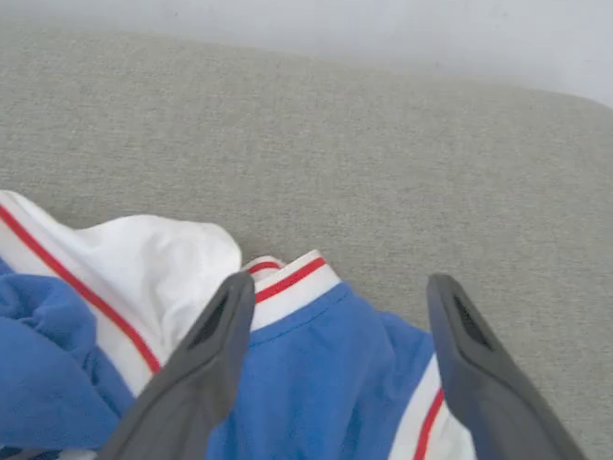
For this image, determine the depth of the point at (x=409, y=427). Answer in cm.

Depth: 20.0 centimetres.

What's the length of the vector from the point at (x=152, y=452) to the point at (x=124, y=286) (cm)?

Around 14.2 centimetres.

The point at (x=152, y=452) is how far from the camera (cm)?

The depth is 6.8 centimetres.

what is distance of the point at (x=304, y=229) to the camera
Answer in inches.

10.4 inches or so.

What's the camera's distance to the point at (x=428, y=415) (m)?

Looks like 0.203 metres.

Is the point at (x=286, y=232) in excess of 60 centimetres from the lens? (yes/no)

no

